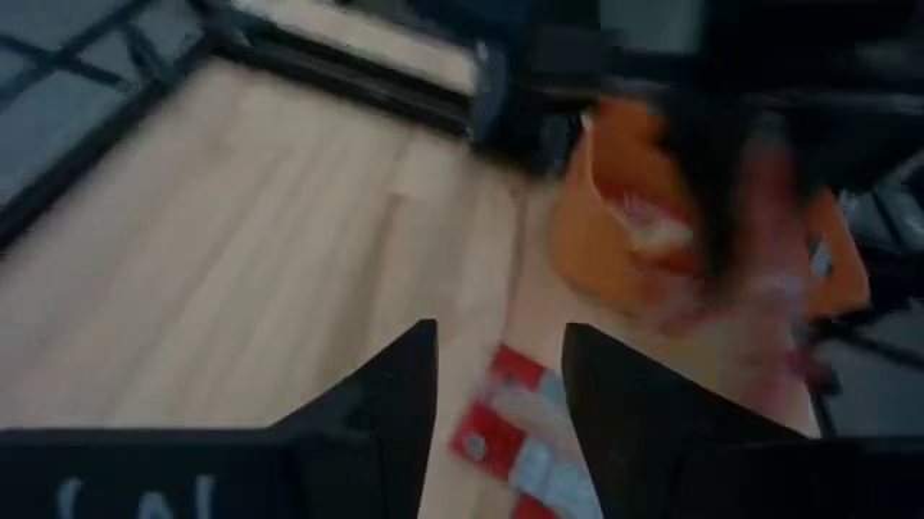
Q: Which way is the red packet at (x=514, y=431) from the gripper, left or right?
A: right
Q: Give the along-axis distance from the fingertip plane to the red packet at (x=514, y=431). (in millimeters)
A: about 199 mm
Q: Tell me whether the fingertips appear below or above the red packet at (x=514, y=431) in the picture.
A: above
